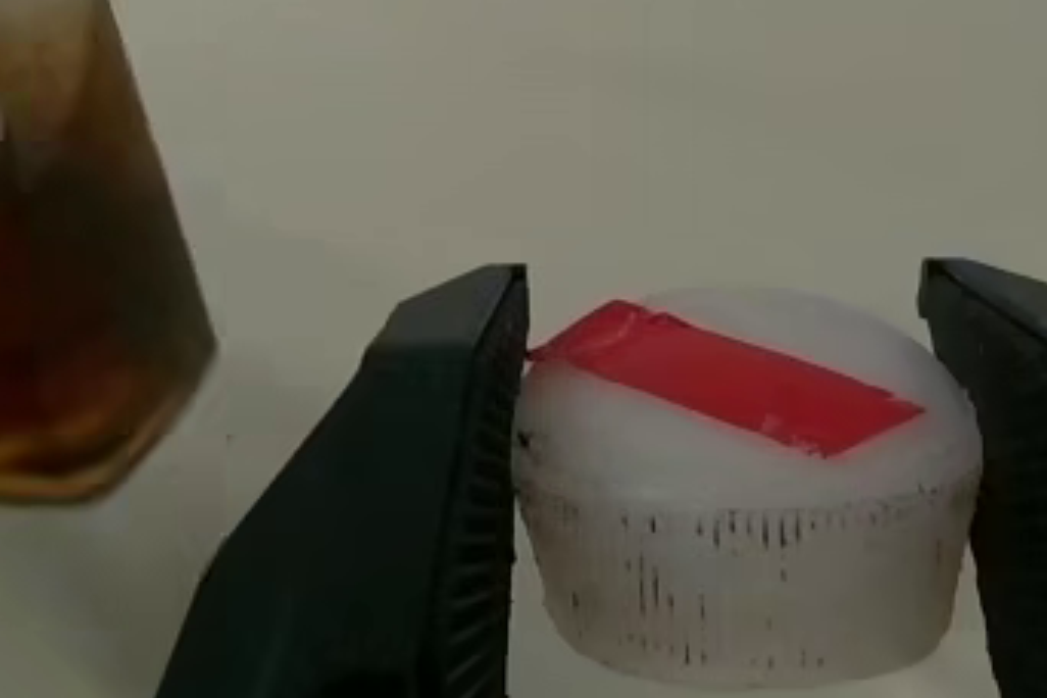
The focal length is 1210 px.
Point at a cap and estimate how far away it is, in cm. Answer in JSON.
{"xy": [745, 494], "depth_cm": 7.7}
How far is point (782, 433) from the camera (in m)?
0.082
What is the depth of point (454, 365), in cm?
7.9
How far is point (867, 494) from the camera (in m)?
0.077
